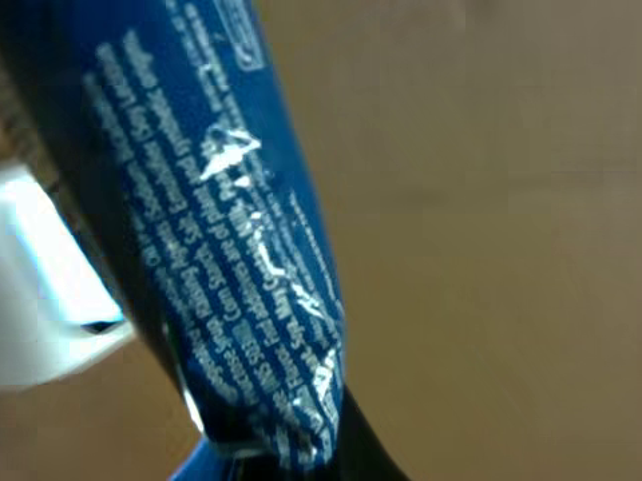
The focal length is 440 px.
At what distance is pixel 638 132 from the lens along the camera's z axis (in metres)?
0.226

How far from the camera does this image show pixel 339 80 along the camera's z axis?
9.85 inches

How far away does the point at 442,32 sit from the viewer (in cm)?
22.5

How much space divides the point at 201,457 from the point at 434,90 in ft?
0.743

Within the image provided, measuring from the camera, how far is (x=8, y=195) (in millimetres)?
156

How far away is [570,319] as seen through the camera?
11.47 inches

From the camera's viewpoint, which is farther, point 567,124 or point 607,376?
point 607,376

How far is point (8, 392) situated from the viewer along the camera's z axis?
0.208m

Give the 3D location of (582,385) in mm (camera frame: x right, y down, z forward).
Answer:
(183, 102, 316)

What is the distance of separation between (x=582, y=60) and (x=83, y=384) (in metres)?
0.321

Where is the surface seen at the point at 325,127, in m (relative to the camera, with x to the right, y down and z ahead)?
(0.003, -0.069, 0.267)

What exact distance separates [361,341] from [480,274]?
11.0 cm

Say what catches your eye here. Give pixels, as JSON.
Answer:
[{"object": "blue packet", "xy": [228, 267]}]

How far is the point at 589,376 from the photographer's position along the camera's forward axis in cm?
31.1

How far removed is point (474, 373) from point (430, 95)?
211mm

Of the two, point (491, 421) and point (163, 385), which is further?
point (491, 421)

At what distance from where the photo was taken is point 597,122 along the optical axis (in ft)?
0.749

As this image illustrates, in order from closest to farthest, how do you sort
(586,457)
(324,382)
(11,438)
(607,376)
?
1. (324,382)
2. (11,438)
3. (607,376)
4. (586,457)
